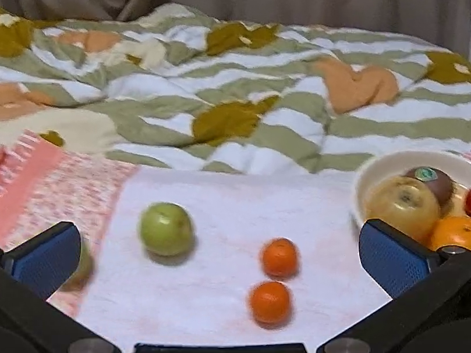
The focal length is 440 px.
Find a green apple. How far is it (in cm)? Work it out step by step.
Location: (166, 228)
Edges: (138, 229), (192, 229)
Size in the image = 192 - 138 = 54 px
Real size ≈ 5.1 cm
Depth = focal length * real size / size in the image = 440 * 5.1 / 54 = 41.6 cm
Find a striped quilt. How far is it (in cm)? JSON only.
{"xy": [179, 89], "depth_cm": 102.8}
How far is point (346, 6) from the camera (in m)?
1.506
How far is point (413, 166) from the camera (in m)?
0.486
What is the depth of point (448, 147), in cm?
83.6
